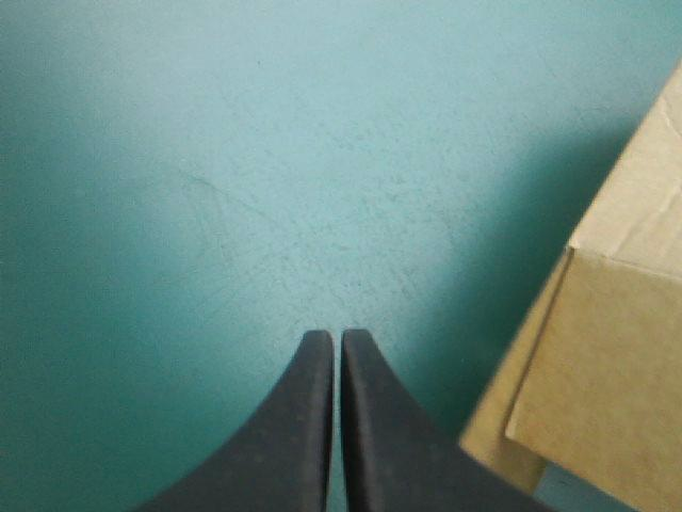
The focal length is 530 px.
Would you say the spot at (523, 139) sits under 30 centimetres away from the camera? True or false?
False
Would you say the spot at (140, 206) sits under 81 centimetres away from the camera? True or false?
True
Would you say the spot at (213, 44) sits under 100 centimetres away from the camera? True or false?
True
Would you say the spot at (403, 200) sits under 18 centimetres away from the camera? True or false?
False
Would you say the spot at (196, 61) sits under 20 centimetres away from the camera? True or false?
False
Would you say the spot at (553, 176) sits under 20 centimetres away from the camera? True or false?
False
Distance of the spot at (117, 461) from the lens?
31.9 centimetres
